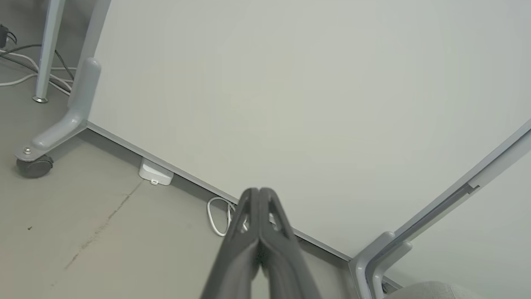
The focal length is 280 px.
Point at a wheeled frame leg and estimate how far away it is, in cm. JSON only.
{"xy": [34, 163], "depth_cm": 58.6}
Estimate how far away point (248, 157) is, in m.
0.76
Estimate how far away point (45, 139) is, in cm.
60.8
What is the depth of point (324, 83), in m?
0.64
